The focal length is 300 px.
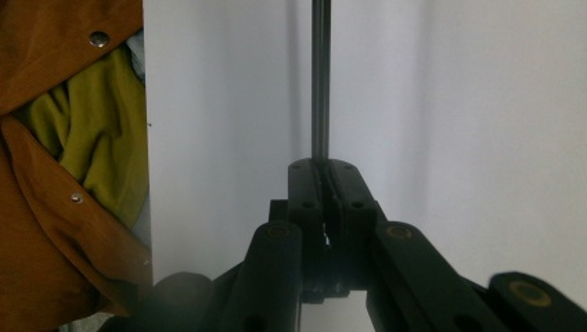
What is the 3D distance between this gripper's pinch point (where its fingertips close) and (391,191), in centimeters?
8.0

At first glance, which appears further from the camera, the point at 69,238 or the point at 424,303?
the point at 69,238

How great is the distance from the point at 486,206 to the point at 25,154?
32.7cm

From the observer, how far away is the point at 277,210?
89mm

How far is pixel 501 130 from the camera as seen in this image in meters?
0.16

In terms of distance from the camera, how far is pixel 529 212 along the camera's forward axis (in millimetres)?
165

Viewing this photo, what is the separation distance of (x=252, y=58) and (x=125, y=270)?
9.95 inches

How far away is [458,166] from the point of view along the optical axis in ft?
0.55

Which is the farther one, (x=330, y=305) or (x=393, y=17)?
(x=330, y=305)

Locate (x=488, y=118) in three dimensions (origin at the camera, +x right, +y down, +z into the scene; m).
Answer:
(0.106, -0.025, 0.162)

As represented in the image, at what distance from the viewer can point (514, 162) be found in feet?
0.53

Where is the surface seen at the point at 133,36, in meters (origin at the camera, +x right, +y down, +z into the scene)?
(-0.138, -0.112, 0.260)

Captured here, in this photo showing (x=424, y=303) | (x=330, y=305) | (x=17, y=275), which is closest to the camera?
(x=424, y=303)

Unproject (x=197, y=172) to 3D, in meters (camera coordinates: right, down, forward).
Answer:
(-0.061, 0.005, 0.193)

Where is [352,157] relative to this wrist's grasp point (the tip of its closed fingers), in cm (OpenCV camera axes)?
(2.6, -1.1, 6.4)

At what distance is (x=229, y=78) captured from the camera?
0.18m

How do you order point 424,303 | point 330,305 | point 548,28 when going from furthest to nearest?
point 330,305 > point 548,28 > point 424,303

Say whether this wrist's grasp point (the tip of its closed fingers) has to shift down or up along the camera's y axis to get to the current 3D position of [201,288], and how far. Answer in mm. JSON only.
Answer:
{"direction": "down", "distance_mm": 17}

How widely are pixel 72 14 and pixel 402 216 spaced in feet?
0.98

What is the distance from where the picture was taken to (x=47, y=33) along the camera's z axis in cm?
23.7

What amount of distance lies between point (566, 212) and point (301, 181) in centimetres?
16.1

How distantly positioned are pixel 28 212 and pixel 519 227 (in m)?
0.35

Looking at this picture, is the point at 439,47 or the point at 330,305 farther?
the point at 330,305

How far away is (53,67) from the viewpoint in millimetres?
235

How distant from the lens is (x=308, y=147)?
18.0 centimetres

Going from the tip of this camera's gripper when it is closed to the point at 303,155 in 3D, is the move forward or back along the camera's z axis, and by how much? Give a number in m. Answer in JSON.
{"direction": "forward", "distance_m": 0.069}

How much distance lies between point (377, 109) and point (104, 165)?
0.23m
